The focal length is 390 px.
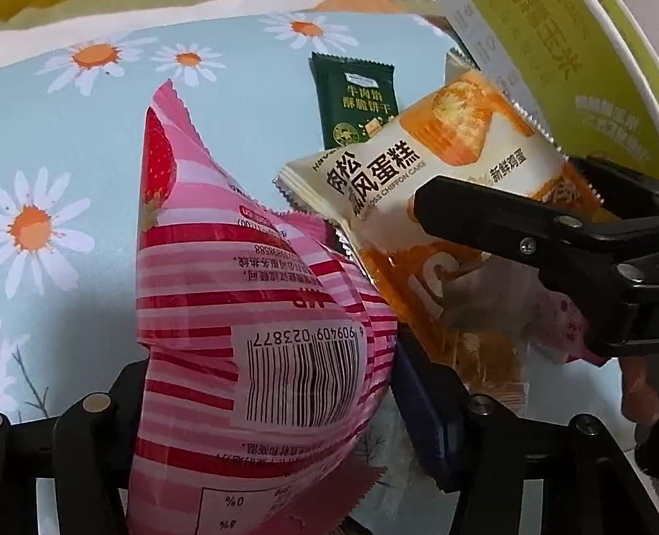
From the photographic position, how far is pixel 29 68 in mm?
131

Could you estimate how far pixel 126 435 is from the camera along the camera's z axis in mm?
70

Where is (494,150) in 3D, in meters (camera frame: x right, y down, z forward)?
(0.065, -0.044, 0.137)

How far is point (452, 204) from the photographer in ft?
0.364

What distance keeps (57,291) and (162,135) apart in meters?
0.091

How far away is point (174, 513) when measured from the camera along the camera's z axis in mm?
61

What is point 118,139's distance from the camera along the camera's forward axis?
0.145 meters

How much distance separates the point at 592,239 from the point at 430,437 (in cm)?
6.3

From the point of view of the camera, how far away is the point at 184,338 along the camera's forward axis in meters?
0.069

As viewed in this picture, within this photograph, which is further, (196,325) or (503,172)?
(503,172)

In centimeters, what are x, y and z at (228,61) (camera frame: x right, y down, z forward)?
(-5.1, -10.8, 17.7)

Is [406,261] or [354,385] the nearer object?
[354,385]

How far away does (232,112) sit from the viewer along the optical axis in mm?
172

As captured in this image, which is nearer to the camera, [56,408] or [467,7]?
[56,408]

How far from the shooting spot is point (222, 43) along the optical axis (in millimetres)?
180

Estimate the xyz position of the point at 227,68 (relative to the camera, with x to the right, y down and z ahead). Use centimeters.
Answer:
(-5.1, -10.2, 17.6)

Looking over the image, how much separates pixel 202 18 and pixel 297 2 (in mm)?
142

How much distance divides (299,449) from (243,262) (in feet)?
0.135

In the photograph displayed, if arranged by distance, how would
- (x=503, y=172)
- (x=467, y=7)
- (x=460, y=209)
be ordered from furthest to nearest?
(x=467, y=7) > (x=503, y=172) > (x=460, y=209)

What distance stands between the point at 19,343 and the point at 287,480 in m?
0.115

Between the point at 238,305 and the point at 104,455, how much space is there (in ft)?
0.142

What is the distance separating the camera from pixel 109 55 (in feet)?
0.499

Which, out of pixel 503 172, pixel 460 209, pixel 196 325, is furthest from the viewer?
pixel 503 172
